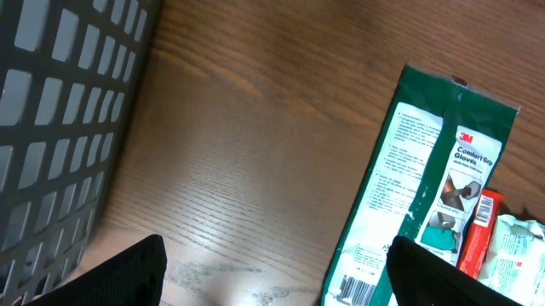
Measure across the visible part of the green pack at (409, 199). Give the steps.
Real size ≈ 12.0 cm
Edge pixels: (362, 182), (466, 221)
Size in pixels = √((466 − 362)² + (221 − 182)²) = 111 px
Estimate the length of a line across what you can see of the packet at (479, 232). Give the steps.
Real size ≈ 2.4 cm
Edge pixels: (468, 229), (489, 236)
Size in pixels = √((489 − 468)² + (236 − 229)²) = 22 px
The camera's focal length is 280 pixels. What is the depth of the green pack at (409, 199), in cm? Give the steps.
Depth = focal length × real size / size in pixels = 280 × 12.0 / 111 = 30.3 cm
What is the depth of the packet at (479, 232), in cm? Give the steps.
Depth = focal length × real size / size in pixels = 280 × 2.4 / 22 = 30.5 cm
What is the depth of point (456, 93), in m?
0.29
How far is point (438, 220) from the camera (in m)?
0.29
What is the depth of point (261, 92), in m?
0.29
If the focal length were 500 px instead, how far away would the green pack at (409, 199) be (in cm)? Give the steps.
Depth = focal length × real size / size in pixels = 500 × 12.0 / 111 = 54.1 cm
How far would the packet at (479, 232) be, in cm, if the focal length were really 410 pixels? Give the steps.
Depth = focal length × real size / size in pixels = 410 × 2.4 / 22 = 44.7 cm
